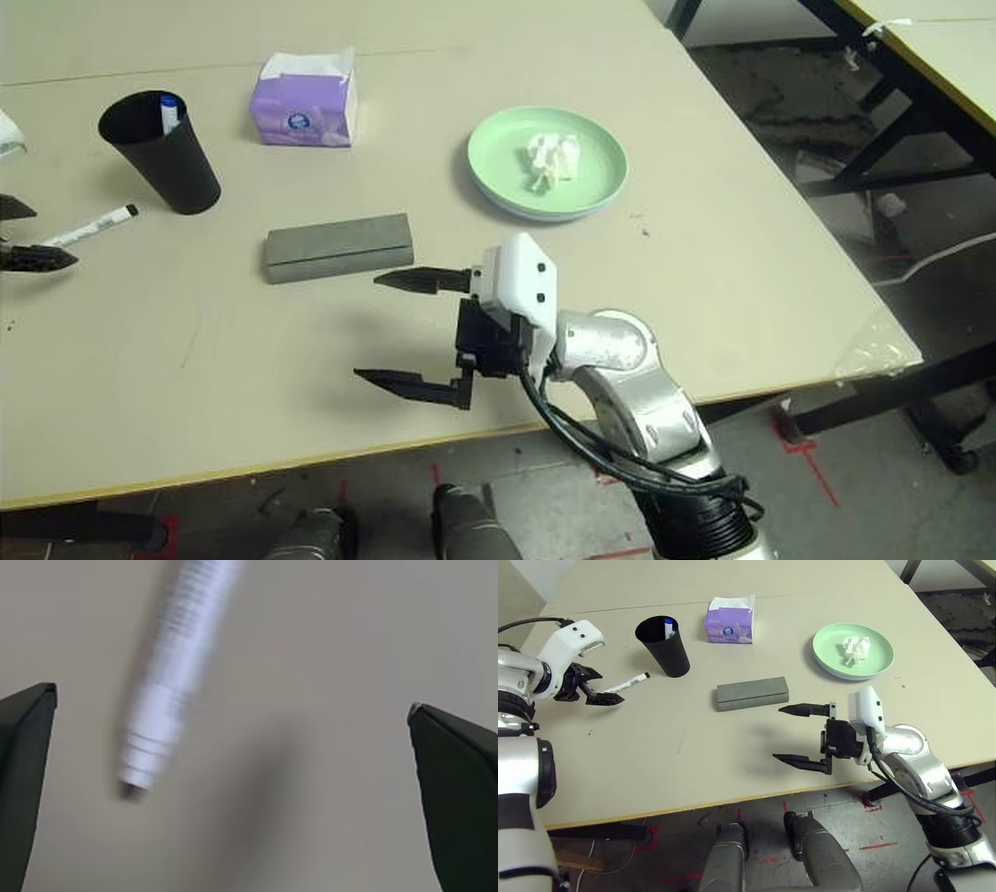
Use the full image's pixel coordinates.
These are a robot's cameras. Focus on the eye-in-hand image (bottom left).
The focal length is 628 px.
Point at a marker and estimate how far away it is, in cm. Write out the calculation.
Position in the image: (203, 586)
Opposite edges: (176, 575), (229, 593)
Size in pixels = √((229 − 176)² + (593 − 575)²) = 56 px
Real size ≈ 1.5 cm
Depth = focal length × real size / size in pixels = 628 × 1.5 / 56 = 16.8 cm
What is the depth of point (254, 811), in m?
0.169
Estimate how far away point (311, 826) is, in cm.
16.6
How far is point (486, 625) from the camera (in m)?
0.152
